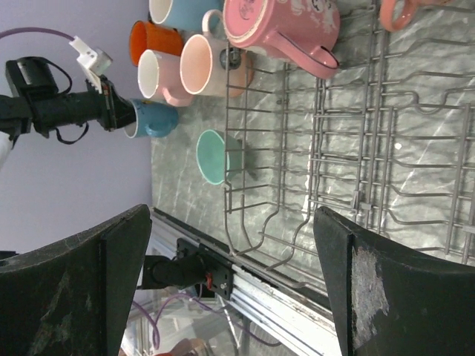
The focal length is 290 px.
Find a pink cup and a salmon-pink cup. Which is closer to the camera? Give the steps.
Pink cup: at (294, 30), depth ≈ 31.3 cm
Salmon-pink cup: at (159, 79), depth ≈ 49.3 cm
Comparison: 31.3 < 49.3
Closer: pink cup
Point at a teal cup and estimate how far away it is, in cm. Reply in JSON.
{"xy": [210, 146], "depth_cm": 52.3}
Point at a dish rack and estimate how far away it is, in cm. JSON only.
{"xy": [369, 144], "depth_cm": 35.2}
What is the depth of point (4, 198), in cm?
62.2
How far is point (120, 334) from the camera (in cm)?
11.2
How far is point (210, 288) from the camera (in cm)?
61.9
